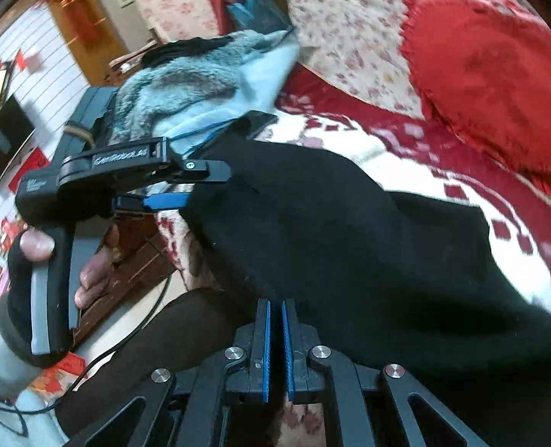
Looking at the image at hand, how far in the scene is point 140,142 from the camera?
0.395 ft

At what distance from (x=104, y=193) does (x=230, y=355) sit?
0.141 metres

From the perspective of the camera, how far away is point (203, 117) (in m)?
0.392

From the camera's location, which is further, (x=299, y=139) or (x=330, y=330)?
(x=299, y=139)

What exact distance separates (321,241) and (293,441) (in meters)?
0.156

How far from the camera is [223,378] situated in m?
0.058

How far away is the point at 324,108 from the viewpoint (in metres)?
0.400

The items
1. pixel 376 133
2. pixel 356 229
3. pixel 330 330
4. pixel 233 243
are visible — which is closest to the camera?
pixel 330 330

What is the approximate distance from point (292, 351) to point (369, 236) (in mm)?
85

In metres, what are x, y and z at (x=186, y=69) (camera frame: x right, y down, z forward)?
(-0.164, -0.298, 0.356)

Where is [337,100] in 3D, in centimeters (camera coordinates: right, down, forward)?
(11.9, -24.1, 40.6)

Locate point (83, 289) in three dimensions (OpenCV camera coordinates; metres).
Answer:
(-0.139, 0.044, 0.124)

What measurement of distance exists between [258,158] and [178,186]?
0.211 m

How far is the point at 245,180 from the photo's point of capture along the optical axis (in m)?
0.192

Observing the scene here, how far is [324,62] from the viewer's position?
19.57 inches

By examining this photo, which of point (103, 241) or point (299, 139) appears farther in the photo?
point (299, 139)

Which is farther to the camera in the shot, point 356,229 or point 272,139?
point 272,139

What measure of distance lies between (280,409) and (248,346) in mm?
120

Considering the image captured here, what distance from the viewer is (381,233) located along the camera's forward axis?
13.3cm

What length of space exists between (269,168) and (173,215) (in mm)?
209

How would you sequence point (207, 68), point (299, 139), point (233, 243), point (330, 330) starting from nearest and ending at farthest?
1. point (330, 330)
2. point (233, 243)
3. point (299, 139)
4. point (207, 68)

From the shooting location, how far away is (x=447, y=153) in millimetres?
214

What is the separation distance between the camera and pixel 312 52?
1.720 feet
